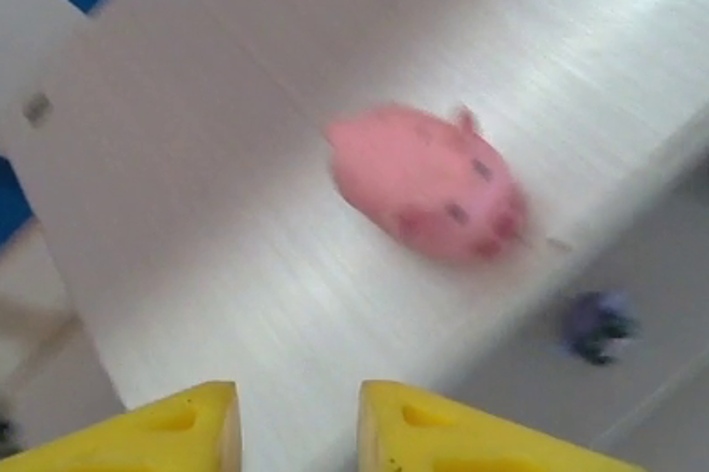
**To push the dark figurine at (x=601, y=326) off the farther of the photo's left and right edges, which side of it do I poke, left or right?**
right

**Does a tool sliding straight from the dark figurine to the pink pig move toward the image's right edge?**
no

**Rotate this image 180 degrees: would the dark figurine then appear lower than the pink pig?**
no

